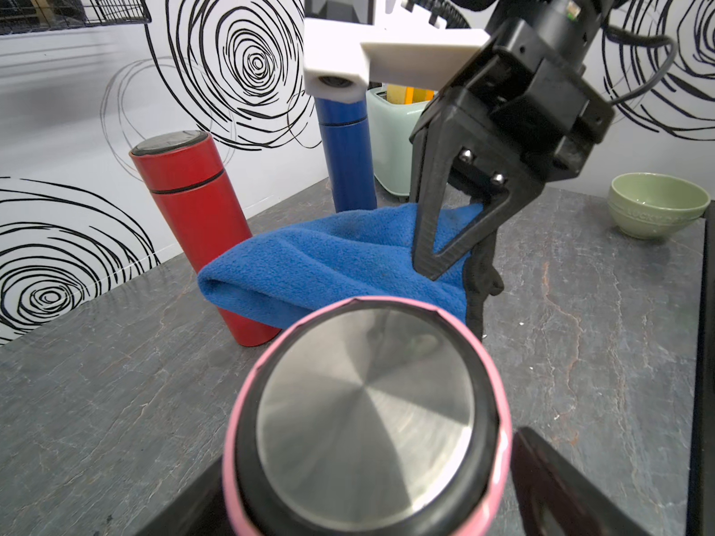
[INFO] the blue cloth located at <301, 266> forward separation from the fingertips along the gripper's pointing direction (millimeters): 78
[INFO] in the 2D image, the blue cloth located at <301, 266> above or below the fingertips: above
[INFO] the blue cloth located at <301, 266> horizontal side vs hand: left
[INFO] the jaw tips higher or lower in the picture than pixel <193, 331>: lower
